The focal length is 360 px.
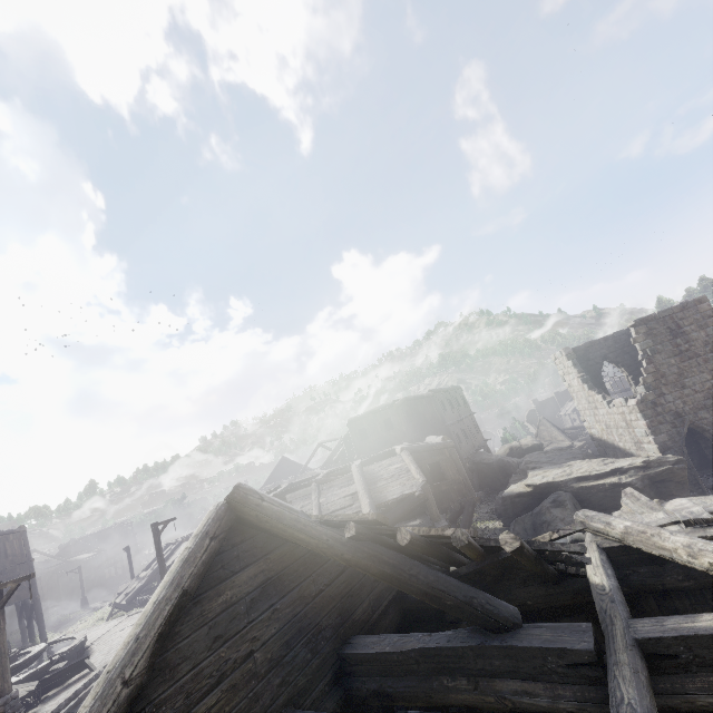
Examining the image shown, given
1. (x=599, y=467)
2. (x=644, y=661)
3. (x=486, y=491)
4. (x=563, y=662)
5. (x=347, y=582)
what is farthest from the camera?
(x=486, y=491)

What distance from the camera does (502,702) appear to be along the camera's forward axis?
483cm

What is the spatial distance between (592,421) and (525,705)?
22.4 meters

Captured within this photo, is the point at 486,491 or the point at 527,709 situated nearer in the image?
the point at 527,709

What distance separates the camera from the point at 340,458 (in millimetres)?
34438

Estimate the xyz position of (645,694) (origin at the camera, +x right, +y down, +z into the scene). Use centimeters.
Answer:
(293, 342, 361)

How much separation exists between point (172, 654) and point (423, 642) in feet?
12.0

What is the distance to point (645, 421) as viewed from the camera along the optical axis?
59.5 feet

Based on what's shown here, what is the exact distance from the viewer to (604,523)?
6734 mm

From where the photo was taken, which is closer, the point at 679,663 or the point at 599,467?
the point at 679,663

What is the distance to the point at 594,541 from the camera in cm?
683

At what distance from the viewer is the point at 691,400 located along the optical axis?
18.2m

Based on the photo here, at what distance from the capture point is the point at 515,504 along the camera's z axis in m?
18.6

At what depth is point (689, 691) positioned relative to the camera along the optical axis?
4.04 metres

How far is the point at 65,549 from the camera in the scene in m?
65.4

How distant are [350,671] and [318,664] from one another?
2.21 feet

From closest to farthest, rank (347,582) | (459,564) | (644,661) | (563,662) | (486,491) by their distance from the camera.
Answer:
1. (644,661)
2. (563,662)
3. (459,564)
4. (347,582)
5. (486,491)

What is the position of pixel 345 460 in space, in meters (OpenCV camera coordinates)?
(-0.92, 9.05, 30.97)

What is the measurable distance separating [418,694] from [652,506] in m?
6.77

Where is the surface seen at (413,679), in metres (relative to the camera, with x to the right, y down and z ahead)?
(0.89, 5.00, 5.53)

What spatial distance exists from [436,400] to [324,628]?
893 inches

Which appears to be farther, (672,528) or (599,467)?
(599,467)

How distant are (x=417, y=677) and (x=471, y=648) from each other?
109cm
